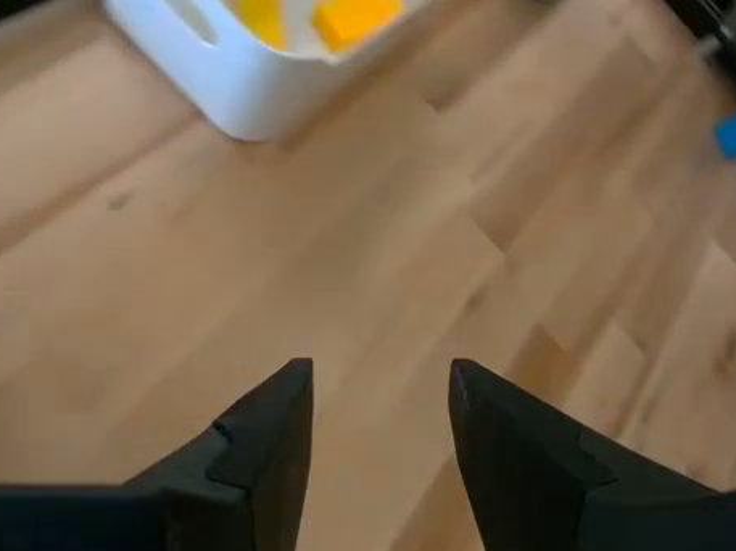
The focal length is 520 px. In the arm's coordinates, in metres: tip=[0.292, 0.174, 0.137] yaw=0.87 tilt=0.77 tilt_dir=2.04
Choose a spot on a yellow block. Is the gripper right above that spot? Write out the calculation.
Yellow block: pixel (340, 33)
Where the gripper would land: (248, 441)
Offset right in the picture ≈ 0.037 m
Offset up in the picture ≈ 0.242 m
Picture right, in the arm's axes = (cos(yaw), sin(yaw)) = (cos(0.87), sin(0.87)) = (0.645, 0.764)
Picture up, in the arm's axes = (-sin(yaw), cos(yaw)) = (-0.764, 0.645)
Move = offset right × picture right + offset up × picture up = 0.037 × (0.645, 0.764) + 0.242 × (-0.764, 0.645) = (-0.161, 0.184) m
Goal = tip + move = (0.292, 0.174) + (-0.161, 0.184) = (0.131, 0.358) m
Length of the move = √((-0.161)² + 0.184²) = 0.244 m
Lined up (within 0.02 m)? 0.244 ≥ 0.02, so no
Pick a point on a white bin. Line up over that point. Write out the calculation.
White bin: pixel (258, 87)
Where the gripper would land: (248, 441)
Offset right in the picture ≈ -0.016 m
Offset up in the picture ≈ 0.154 m
Picture right, in the arm's axes = (cos(yaw), sin(yaw)) = (cos(0.87), sin(0.87)) = (0.645, 0.764)
Picture up, in the arm's axes = (-sin(yaw), cos(yaw)) = (-0.764, 0.645)
Move = offset right × picture right + offset up × picture up = -0.016 × (0.645, 0.764) + 0.154 × (-0.764, 0.645) = (-0.128, 0.087) m
Goal = tip + move = (0.292, 0.174) + (-0.128, 0.087) = (0.164, 0.261) m
Length of the move = √((-0.128)² + 0.087²) = 0.155 m
Lined up to begin with (within 0.02 m)? 0.155 ≥ 0.02, so no
